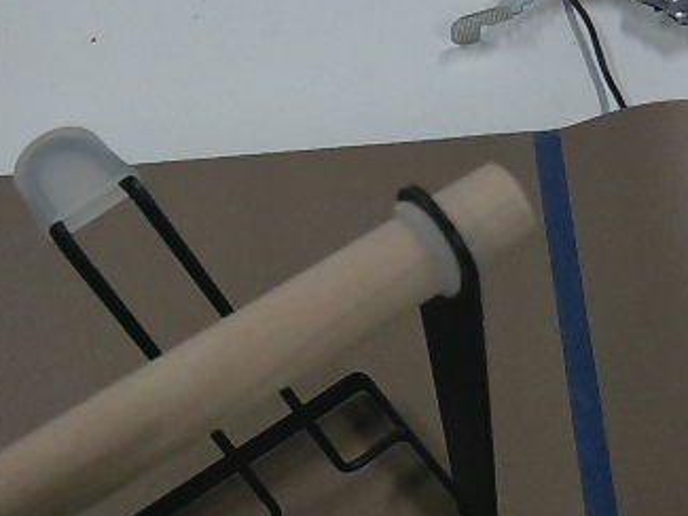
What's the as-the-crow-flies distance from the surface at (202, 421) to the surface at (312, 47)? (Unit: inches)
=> 17.8
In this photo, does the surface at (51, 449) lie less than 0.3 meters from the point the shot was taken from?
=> Yes.
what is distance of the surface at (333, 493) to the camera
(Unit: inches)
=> 12.5
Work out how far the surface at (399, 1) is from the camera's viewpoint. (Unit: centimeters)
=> 58.4
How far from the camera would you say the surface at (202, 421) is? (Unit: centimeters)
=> 14.5
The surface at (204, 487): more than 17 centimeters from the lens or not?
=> Yes.
